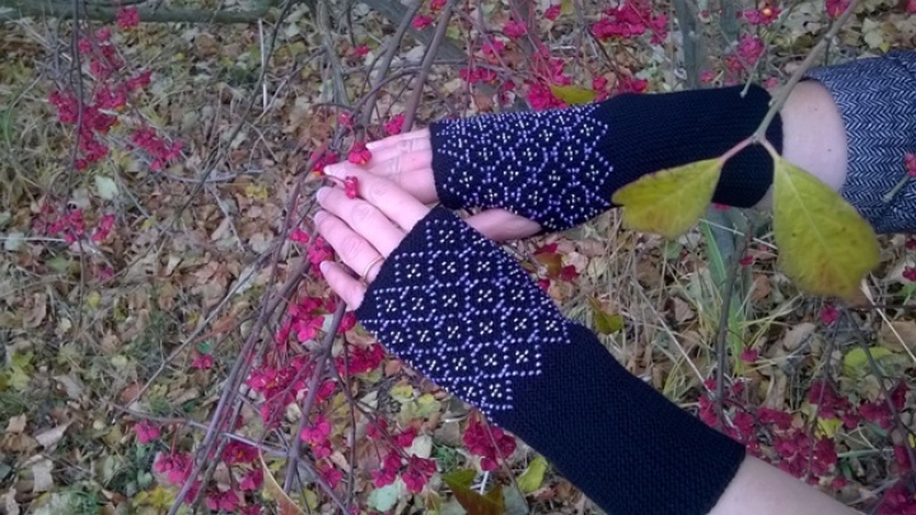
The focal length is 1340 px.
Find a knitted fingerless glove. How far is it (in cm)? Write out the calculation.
Pixel: (601, 153)
Opposite edges: (433, 171), (781, 130)
Size in the image = √((781 - 433)² + (171 - 130)²) = 350 px
Physical size ≈ 24.3 cm
Depth = focal length × physical size / size in the image = 1340 × 24.3 / 350 = 93.0 cm
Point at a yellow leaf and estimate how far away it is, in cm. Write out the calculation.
Pixel: (819, 234)
Opposite edges: (776, 160), (854, 294)
Size in the image = √((854 - 776)² + (294 - 160)²) = 155 px
Physical size ≈ 6.8 cm
Depth = focal length × physical size / size in the image = 1340 × 6.8 / 155 = 58.8 cm
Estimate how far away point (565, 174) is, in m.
0.92
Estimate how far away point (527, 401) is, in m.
0.82
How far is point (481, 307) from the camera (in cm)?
83.9
